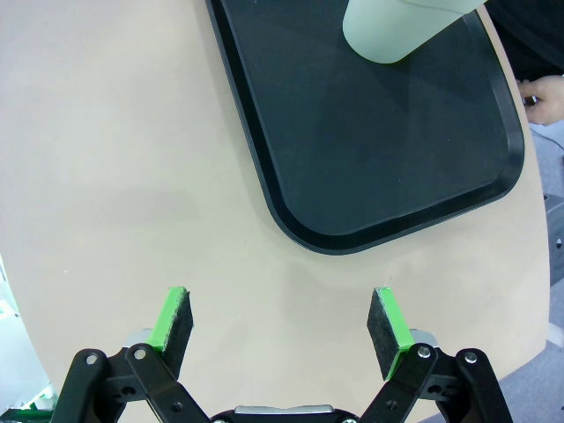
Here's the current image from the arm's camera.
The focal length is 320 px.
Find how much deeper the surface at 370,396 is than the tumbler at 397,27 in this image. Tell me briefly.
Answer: Roughly 4.1 inches.
